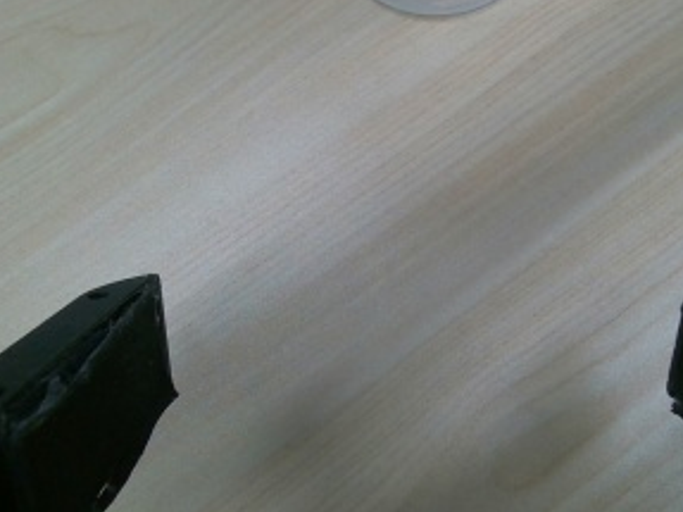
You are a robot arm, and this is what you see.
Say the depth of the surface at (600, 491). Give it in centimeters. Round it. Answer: The camera is 11 centimeters from the surface at (600, 491).
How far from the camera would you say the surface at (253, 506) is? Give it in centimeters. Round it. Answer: The depth is 12 centimeters.
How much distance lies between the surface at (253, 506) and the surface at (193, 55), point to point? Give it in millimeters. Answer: I'd say 126 millimeters.
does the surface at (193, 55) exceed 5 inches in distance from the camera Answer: Yes.
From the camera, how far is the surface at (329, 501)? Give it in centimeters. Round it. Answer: Roughly 12 centimeters.
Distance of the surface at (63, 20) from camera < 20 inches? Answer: Yes.
